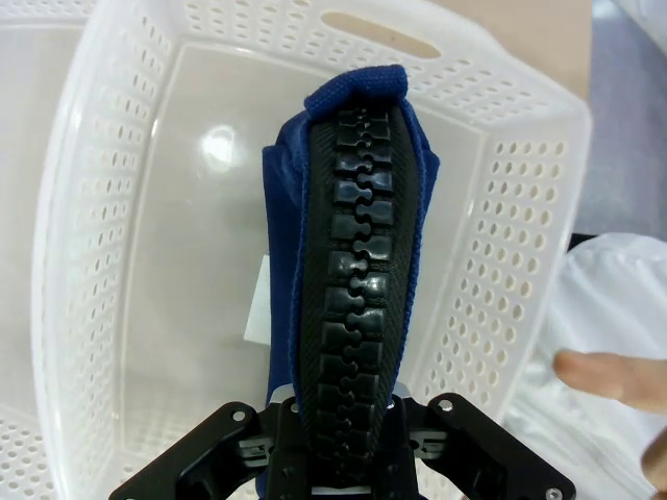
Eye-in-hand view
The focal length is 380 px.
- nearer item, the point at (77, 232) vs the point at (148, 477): The point at (148, 477).
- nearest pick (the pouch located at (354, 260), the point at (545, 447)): The pouch located at (354, 260).
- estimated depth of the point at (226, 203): 191 mm.
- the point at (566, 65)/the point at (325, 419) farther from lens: The point at (566, 65).
